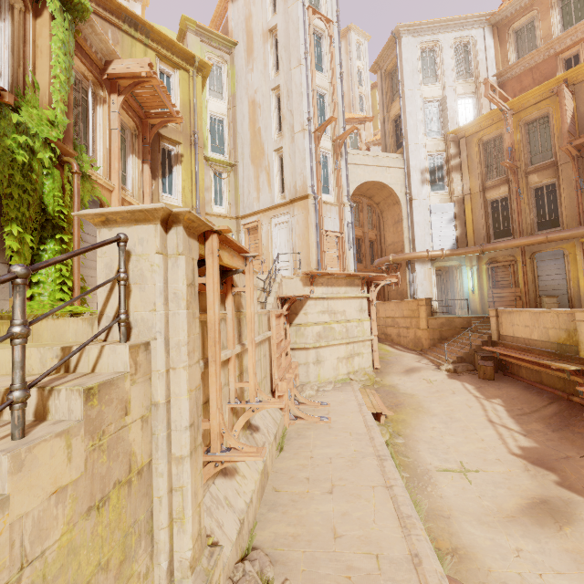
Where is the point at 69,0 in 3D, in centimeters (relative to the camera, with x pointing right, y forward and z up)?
(-606, 796, 795)

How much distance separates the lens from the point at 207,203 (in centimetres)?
1858

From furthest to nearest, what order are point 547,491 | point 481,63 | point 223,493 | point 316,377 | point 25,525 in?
point 481,63, point 316,377, point 547,491, point 223,493, point 25,525

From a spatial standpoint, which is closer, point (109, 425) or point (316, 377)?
point (109, 425)

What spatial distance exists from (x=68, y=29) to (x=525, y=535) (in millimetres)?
16464

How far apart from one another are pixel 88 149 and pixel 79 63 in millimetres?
2481

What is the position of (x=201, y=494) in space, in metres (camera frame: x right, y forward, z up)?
(-0.95, 3.05, -2.11)

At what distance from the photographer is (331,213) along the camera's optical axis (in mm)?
17328

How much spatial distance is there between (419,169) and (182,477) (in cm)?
2209

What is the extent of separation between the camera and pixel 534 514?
6273 mm

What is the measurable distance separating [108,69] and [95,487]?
13.0m

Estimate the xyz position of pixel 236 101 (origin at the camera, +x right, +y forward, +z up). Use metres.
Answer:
(-3.77, 19.95, 13.00)

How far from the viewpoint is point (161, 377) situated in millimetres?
2752

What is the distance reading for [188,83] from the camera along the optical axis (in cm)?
1494

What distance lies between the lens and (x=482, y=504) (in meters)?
6.65

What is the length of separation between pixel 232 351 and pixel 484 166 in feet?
69.9

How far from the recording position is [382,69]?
2295 cm

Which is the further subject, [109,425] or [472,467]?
[472,467]

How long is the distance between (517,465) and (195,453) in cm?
891

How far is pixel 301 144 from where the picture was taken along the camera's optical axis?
16516mm

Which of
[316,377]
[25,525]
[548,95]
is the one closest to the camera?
[25,525]

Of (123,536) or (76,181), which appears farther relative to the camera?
(76,181)

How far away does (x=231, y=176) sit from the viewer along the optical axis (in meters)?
19.6
